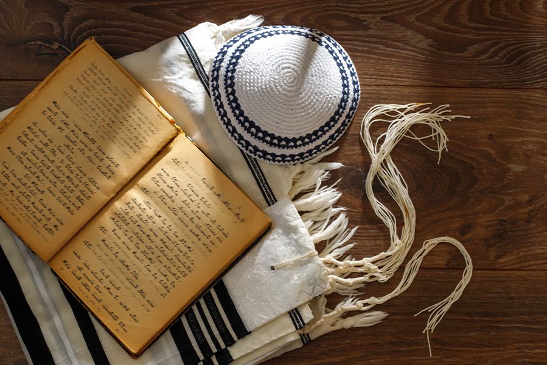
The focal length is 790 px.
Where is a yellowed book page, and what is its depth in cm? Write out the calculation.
Pixel: (159, 244)
Endpoints: (92, 310), (227, 178)
Size in pixels = √((227 - 92)² + (310 - 178)²) = 189 px
Real size ≈ 21.0 cm
Depth = focal length · real size / size in pixels = 790 · 21.0 / 189 = 87.8 cm
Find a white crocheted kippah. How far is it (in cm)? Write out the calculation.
Pixel: (284, 91)
Endpoints: (210, 78), (356, 105)
Size in pixels = √((356 - 210)² + (105 - 78)²) = 148 px
Real size ≈ 16.8 cm
Depth = focal length · real size / size in pixels = 790 · 16.8 / 148 = 89.7 cm
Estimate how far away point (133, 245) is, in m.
0.88
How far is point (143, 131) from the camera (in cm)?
88.5
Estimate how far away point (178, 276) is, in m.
0.87
